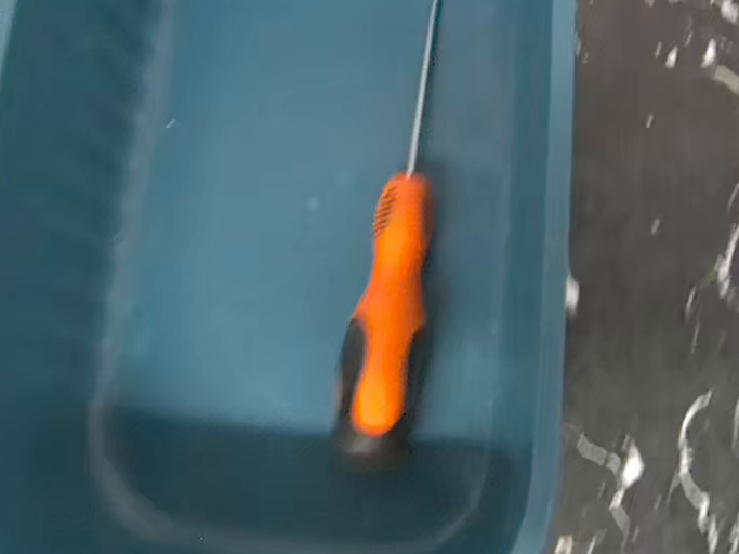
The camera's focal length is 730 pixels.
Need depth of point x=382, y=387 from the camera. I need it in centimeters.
21.9 centimeters or so.
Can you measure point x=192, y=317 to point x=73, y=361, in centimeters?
~4.1 centimeters
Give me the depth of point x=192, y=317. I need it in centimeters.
About 25.6 centimeters from the camera.
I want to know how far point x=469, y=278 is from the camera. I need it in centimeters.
It's roughly 23.9 centimeters from the lens.
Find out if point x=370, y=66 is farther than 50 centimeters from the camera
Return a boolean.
False
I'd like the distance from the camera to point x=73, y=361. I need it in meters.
Estimated at 0.251 meters.
